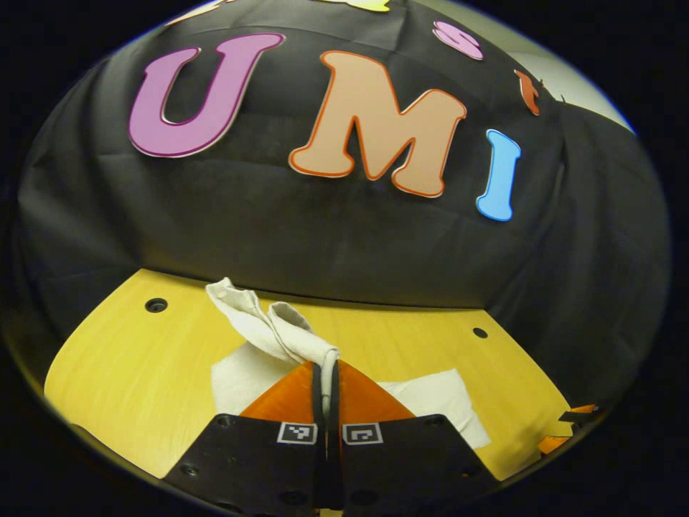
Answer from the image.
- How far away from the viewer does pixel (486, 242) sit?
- 21.1 in
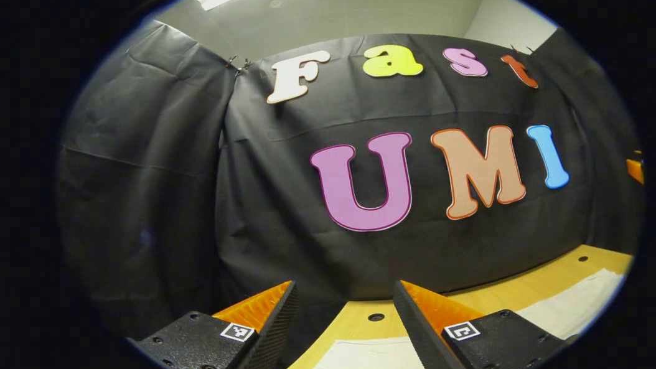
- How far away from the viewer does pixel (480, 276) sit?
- 17.7 in
